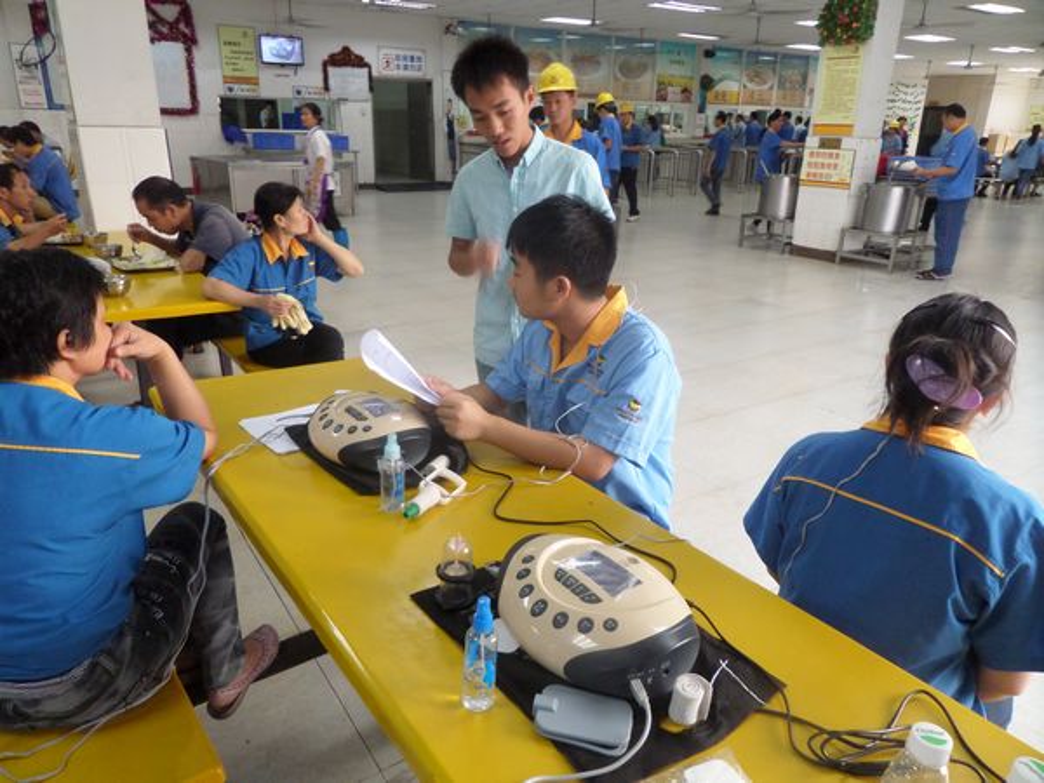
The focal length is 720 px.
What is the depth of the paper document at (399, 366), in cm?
150.4
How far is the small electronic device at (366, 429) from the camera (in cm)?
148.2
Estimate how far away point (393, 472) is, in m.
1.205
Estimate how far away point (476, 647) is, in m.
0.770
